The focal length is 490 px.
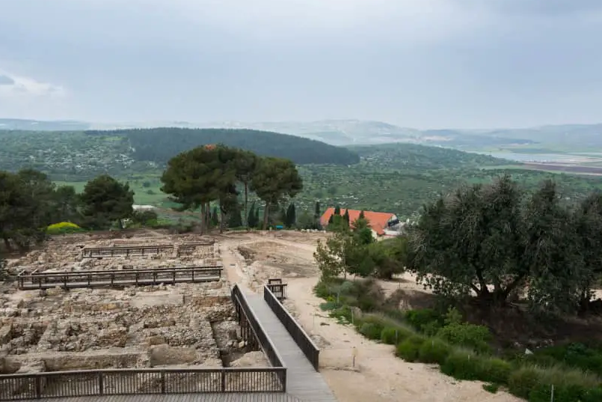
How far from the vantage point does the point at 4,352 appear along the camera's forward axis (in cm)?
1676

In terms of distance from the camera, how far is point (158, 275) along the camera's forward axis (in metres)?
27.1

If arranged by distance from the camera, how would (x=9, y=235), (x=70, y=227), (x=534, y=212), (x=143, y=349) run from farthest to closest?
(x=70, y=227) > (x=9, y=235) > (x=534, y=212) > (x=143, y=349)

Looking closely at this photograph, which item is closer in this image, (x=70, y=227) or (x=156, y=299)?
(x=156, y=299)

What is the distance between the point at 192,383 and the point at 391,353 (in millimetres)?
7018

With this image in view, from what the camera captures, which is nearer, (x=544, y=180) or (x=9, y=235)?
(x=544, y=180)

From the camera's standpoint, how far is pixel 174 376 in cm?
1382

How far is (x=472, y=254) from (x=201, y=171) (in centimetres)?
2572

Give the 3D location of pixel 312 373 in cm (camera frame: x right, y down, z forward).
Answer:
(37, 520, 1479)

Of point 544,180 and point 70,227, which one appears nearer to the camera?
point 544,180

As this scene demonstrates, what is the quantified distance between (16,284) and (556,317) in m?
28.2

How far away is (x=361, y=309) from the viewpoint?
77.6 ft

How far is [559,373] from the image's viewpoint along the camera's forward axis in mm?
14473

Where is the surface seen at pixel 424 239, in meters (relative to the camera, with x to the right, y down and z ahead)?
(6.46, 2.00, 25.61)

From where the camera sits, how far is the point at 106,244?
128 ft

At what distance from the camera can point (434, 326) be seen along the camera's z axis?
73.0 ft

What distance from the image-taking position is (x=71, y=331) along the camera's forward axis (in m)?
19.4

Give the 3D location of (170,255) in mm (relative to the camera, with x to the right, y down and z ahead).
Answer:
(-9104, 3849, 34945)

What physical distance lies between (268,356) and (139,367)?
4.03m

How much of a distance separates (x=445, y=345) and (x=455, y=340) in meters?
2.15

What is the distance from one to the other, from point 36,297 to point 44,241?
20.3 meters

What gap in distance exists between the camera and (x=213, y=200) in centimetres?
4335

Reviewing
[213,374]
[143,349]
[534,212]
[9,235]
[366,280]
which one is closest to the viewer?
[213,374]
